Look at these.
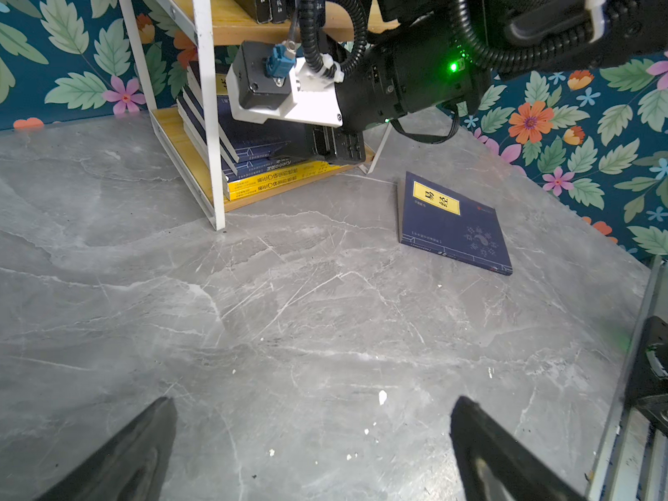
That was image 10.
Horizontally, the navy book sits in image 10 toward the right.
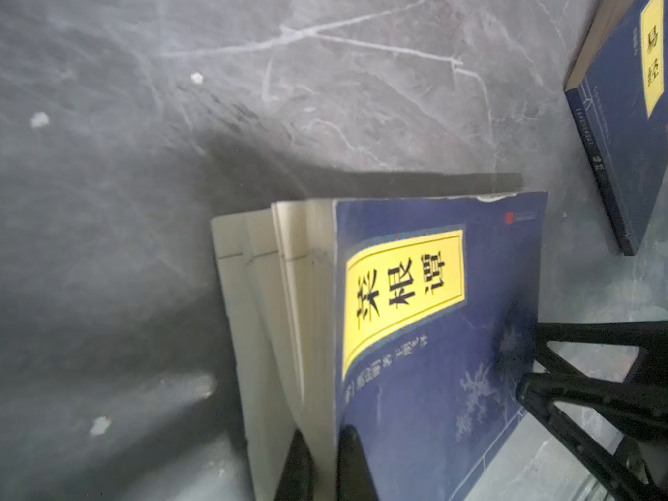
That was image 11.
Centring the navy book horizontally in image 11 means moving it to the left.
